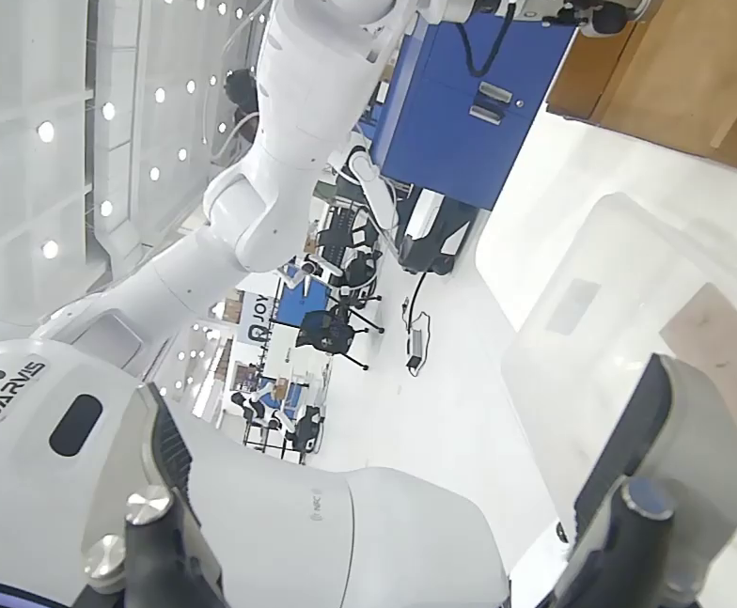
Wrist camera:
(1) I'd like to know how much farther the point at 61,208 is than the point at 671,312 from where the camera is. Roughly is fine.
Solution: 4174 mm.
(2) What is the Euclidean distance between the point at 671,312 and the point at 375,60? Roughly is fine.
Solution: 345 mm.
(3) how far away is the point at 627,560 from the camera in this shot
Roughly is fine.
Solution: 60 mm.
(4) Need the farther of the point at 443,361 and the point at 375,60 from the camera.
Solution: The point at 443,361.
